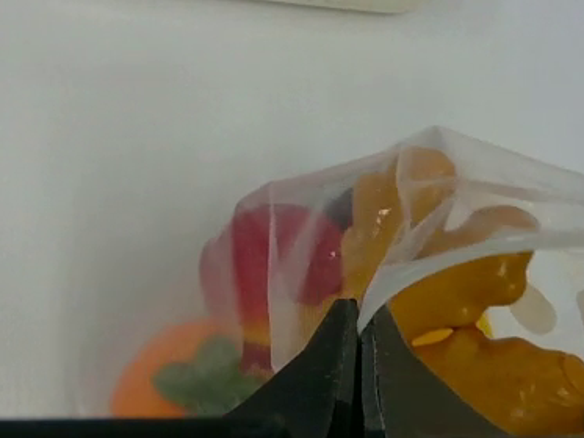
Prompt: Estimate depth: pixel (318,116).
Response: It's 39.8 cm away.

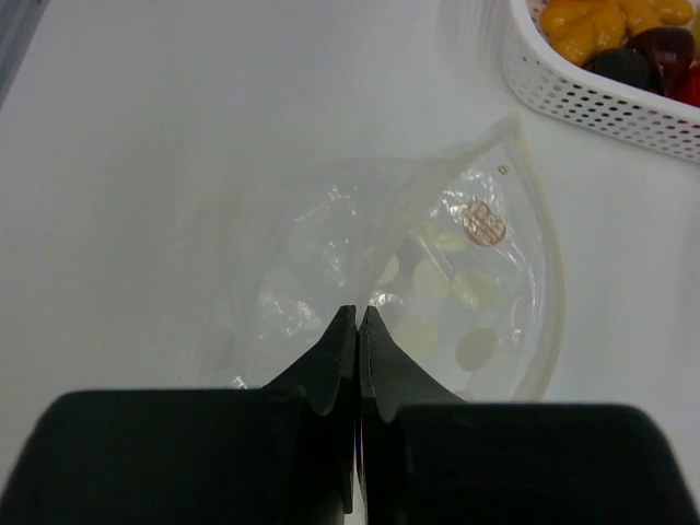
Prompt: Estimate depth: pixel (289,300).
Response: It's 34.0 cm away.

